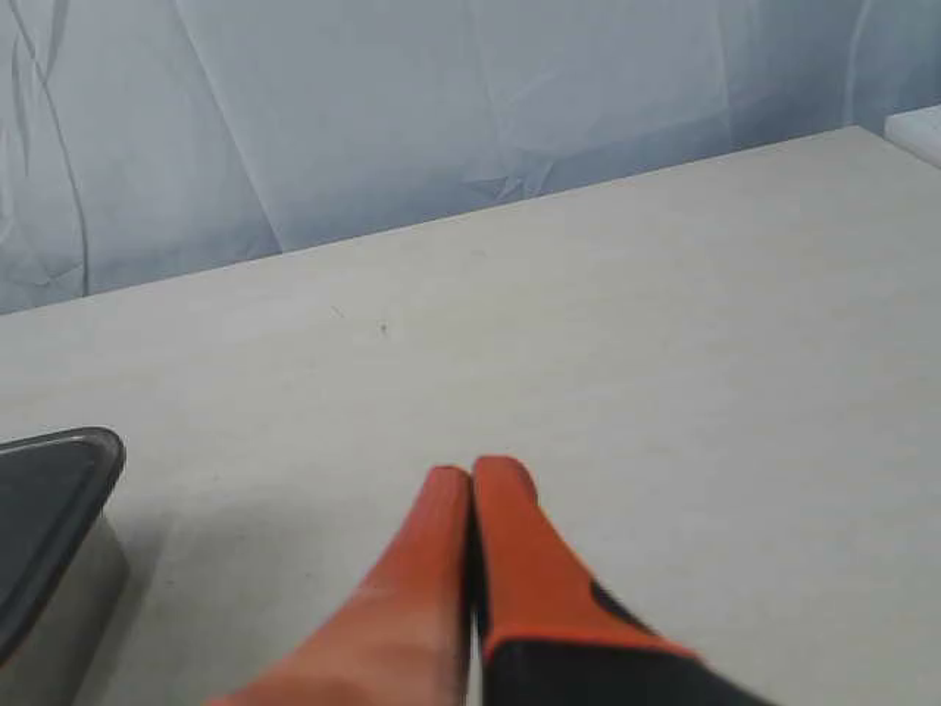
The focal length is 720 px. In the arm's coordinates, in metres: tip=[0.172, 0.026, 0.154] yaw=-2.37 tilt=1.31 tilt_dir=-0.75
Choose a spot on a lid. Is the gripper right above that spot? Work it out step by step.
Lid: at (52, 493)
Spot straight below the gripper: below the image
Error right in the image ≈ -0.207 m
Error up in the image ≈ 0.140 m
Image right, in the arm's axes = (cos(yaw), sin(yaw)) = (cos(-2.37), sin(-2.37)) = (-0.717, -0.697)
Image up, in the arm's axes = (-sin(yaw), cos(yaw)) = (0.697, -0.717)
Move = error right * image right + error up * image up = -0.207 * (-0.717, -0.697) + 0.140 * (0.697, -0.717) = (0.246, 0.044) m
Goal = tip + move = (0.172, 0.026) + (0.246, 0.044) = (0.418, 0.070) m
Distance to move = sqrt(0.246^2 + 0.044^2) = 0.250 m
Lined up (within 0.02 m)? 0.250 >= 0.02, so no
